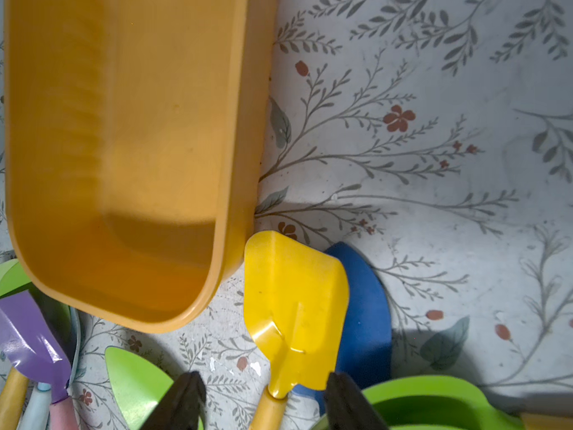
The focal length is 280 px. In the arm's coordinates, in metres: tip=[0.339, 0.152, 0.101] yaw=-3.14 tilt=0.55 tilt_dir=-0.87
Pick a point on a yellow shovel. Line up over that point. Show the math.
Yellow shovel: at (296, 282)
Spot straight below the gripper: (315, 312)
Error right in the image: about -0.012 m
Error up in the image: about 0.015 m
Image right, in the arm's axes = (cos(yaw), sin(yaw)) = (cos(-3.14), sin(-3.14)) = (-1.000, -0.002)
Image up, in the arm's axes = (-sin(yaw), cos(yaw)) = (0.002, -1.000)
Move = error right * image right + error up * image up = -0.012 * (-1.000, -0.002) + 0.015 * (0.002, -1.000) = (0.012, -0.015) m
Target = tip + move = (0.339, 0.152) + (0.012, -0.015) = (0.351, 0.137) m
Distance to move = sqrt(0.012^2 + (-0.015)^2) = 0.019 m
Lined up to begin with (within 0.02 m)? 0.019 < 0.02, so yes
